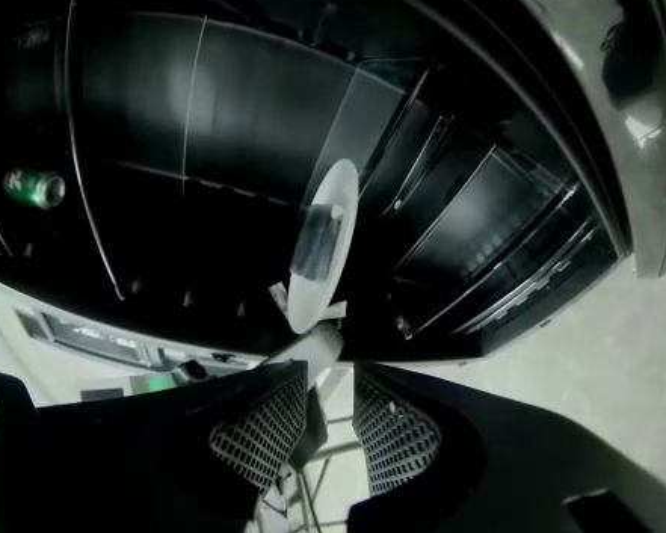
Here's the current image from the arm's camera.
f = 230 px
- Using depth, how far is the fridge @ x=213, y=97 from the surface at x=308, y=450?
- Looks like 445 millimetres.
- Using depth, how far is the surface at x=505, y=160 from the surface at x=485, y=323?
- Looks like 287 millimetres.
- Using depth, how far is the surface at x=243, y=379 from the surface at x=154, y=103?
- Looks like 422 millimetres.
- Using depth, how far is the surface at x=263, y=62 from the surface at x=308, y=95?
- Looks like 83 millimetres.
